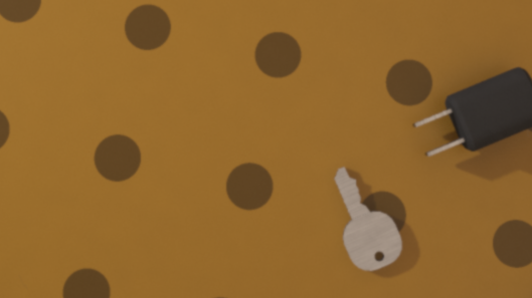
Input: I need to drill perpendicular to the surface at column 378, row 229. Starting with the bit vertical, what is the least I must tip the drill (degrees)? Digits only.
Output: 0
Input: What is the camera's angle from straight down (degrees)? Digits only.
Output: 2
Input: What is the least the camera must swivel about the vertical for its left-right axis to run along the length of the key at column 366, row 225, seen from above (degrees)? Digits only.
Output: 67
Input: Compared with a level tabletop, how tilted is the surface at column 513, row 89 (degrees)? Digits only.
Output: 2
